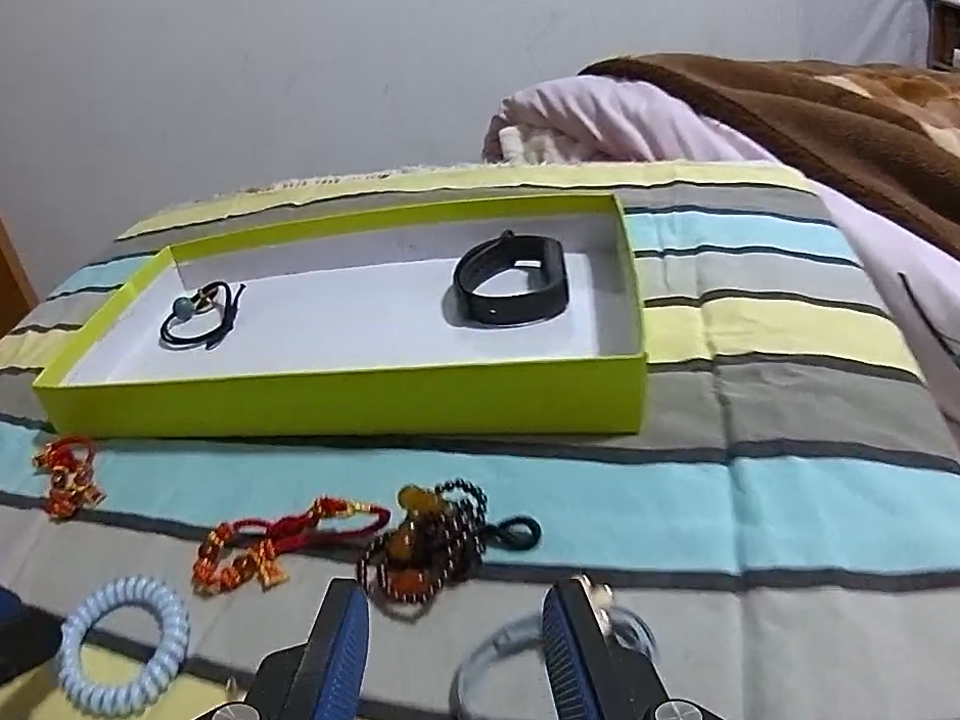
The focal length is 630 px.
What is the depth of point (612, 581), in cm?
17.7
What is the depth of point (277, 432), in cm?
24.5
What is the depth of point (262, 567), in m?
0.198
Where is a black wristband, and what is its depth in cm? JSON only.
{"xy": [497, 310], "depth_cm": 27.4}
